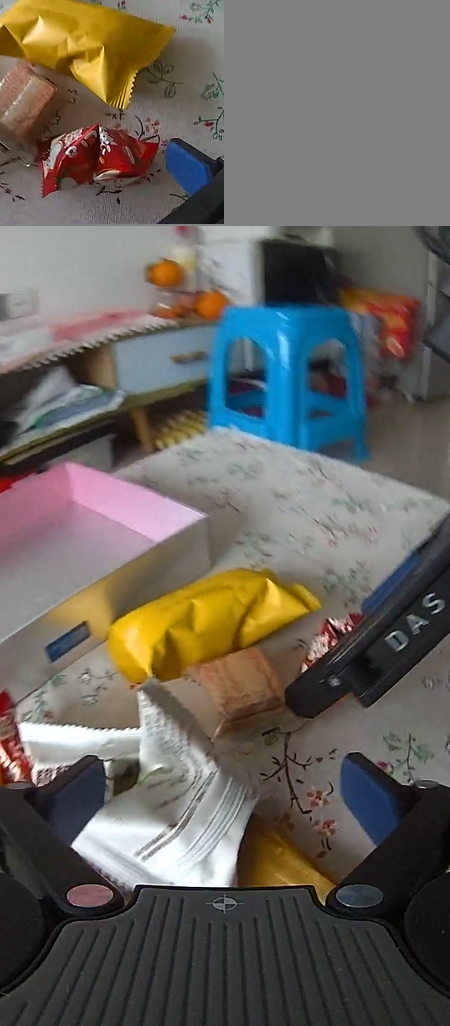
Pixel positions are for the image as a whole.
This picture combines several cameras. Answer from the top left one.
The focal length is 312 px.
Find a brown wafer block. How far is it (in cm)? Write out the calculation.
Position in the image: (18, 102)
Edge pixels: (2, 141), (47, 78)
Size in the image = √((47 − 2)² + (141 − 78)²) = 77 px
True size ≈ 4.7 cm
Depth = focal length × true size ÷ size in the image = 312 × 4.7 ÷ 77 = 19.0 cm
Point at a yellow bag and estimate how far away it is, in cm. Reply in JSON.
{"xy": [76, 39], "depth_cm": 17.3}
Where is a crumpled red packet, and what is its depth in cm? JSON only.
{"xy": [95, 158], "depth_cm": 15.4}
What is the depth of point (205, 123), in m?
0.179
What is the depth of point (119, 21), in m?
0.181
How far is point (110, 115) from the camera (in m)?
0.192
